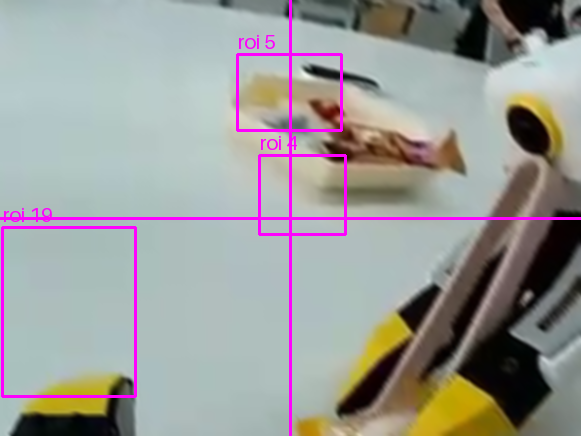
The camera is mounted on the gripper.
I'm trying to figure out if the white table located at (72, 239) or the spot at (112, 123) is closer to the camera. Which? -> The white table located at (72, 239).
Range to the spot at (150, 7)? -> 0.805 m.
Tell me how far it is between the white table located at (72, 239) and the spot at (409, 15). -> 4.706 m.
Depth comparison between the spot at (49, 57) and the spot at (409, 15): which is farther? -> The spot at (409, 15).
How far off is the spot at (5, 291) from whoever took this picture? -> 0.193 m.
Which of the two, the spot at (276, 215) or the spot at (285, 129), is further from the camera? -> The spot at (285, 129).
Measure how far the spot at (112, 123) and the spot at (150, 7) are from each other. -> 0.570 m.
